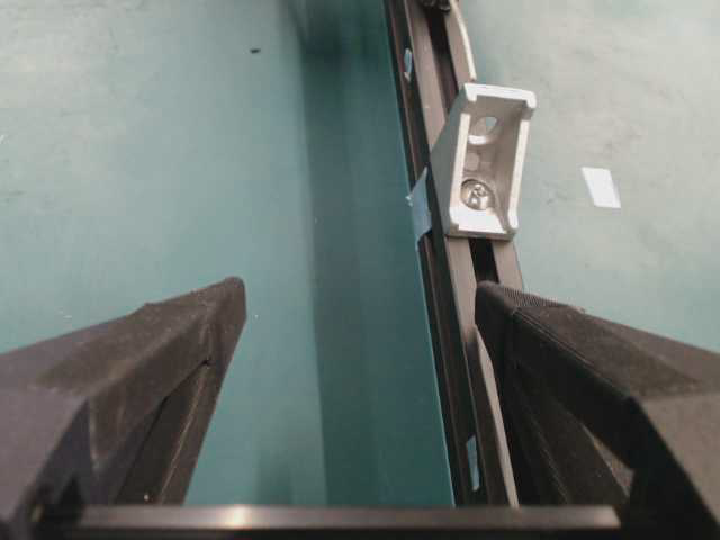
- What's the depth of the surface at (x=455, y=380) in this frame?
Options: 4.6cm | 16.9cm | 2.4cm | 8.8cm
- 16.9cm
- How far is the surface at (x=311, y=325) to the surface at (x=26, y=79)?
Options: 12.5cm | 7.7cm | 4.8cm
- 12.5cm
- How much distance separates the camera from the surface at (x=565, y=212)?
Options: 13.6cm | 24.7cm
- 24.7cm
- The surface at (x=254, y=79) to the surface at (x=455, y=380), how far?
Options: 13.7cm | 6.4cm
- 13.7cm
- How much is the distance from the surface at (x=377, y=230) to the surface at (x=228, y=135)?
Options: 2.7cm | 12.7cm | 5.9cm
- 5.9cm
